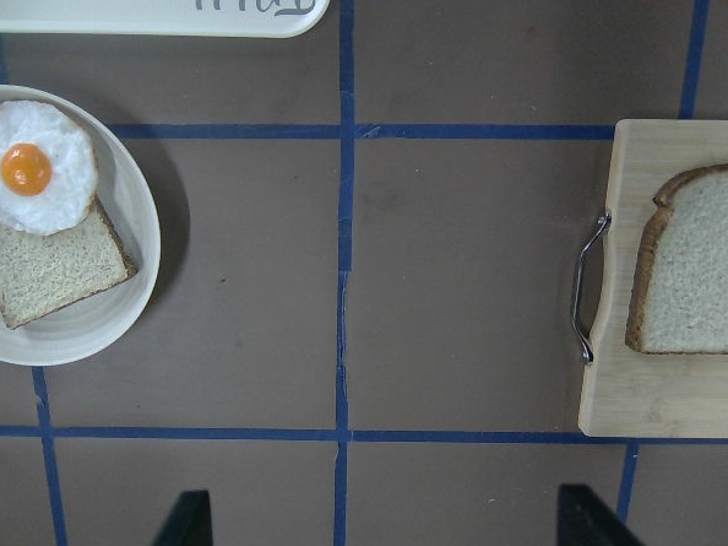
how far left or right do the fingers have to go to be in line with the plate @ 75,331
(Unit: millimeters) 214 millimetres to the left or so.
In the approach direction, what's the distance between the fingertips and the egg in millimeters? About 236 millimetres along the axis.
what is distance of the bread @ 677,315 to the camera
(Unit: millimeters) Its depth is about 409 millimetres.
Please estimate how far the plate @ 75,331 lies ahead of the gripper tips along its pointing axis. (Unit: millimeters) I'd say 276 millimetres.
